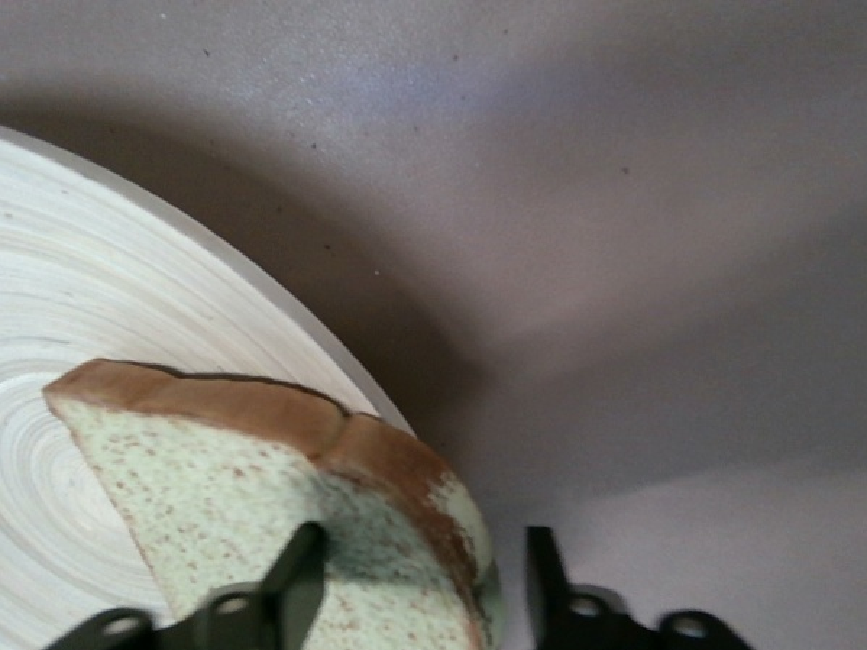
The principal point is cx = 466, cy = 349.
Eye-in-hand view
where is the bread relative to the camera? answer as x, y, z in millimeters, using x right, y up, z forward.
-70, -33, 155
